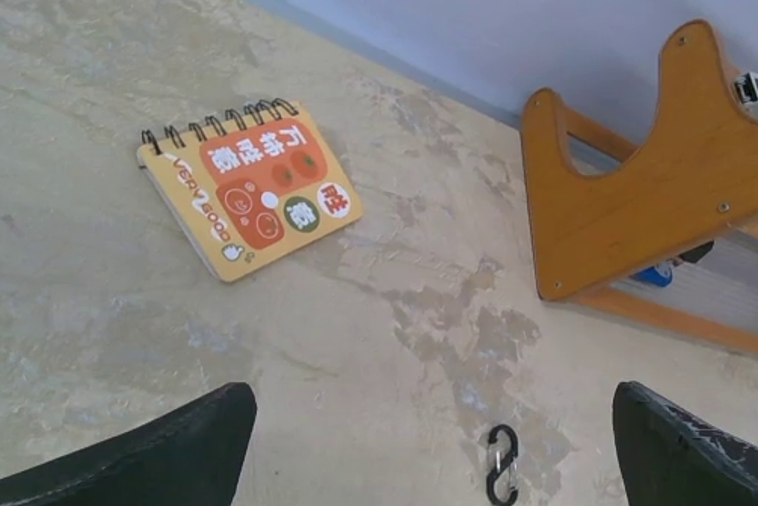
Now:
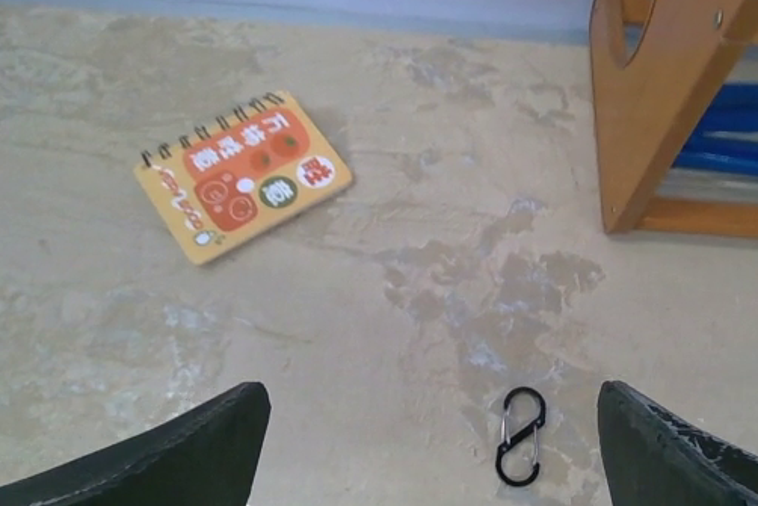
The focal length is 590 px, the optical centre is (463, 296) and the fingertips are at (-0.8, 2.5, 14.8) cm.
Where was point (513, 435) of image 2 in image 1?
[500, 464]
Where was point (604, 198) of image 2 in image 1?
[541, 271]
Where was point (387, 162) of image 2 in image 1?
[384, 201]
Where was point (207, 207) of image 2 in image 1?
[233, 217]
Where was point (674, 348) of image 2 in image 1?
[582, 395]
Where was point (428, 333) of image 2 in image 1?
[430, 372]
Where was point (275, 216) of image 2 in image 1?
[301, 241]
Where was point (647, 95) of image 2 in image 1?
[621, 217]
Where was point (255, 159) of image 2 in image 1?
[277, 172]
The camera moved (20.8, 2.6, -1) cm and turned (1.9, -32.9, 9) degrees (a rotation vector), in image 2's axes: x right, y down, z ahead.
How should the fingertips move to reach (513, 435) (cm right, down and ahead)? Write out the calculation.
Same point in image 1: (500, 464)
Lens distortion: small
Without the rotation = (500, 464) rotated by (-1.9, 32.9, -9) degrees = (940, 491)
Parallax in x = 940 − 513 = 427 px
Pixels from centre = 940 − 463 = 477 px
Depth = (focal length × move right − pixels from centre × move ahead) ÷ parallax = (590 × 20.8 − 477 × (-1)) ÷ 427 = (12272 − (-477)) ÷ 427 = 12749 ÷ 427 = 29.9 cm
Right of the camera = (x − centre x) × depth ÷ focal length = (513 − 463) × 29.9 ÷ 590 = 2.5 cm
Down from the camera = (y − centre y) × depth ÷ focal length = (435 − 296) × 29.9 ÷ 590 = 7.0 cm
From the fingertips = (right, down, depth) − fingertips = (2.5, 7.0, 29.9) − (-0.8, 2.5, 14.8) = (3.3, 4.5, 15.1) cm
Would the fingertips close on that exact spot? no
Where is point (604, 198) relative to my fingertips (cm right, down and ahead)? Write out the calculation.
Same point in image 1: (541, 271)
Lens distortion: small
Without the rotation = (541, 271) rotated by (-1.9, 32.9, -9) degrees = (958, 239)
Parallax in x = 958 − 604 = 354 px
Pixels from centre = 958 − 463 = 495 px
Depth = (focal length × move right − pixels from centre × move ahead) ÷ parallax = (590 × 20.8 − 495 × (-1)) ÷ 354 = (12272 − (-495)) ÷ 354 = 12767 ÷ 354 = 36.1 cm
Right of the camera = (x − centre x) × depth ÷ focal length = (604 − 463) × 36.1 ÷ 590 = 8.6 cm
Down from the camera = (y − centre y) × depth ÷ focal length = (198 − 296) × 36.1 ÷ 590 = -6.0 cm
From the fingertips = (right, down, depth) − fingertips = (8.6, -6.0, 36.1) − (-0.8, 2.5, 14.8) = (9.4, -8.5, 21.3) cm
Would the fingertips close on that exact spot? no
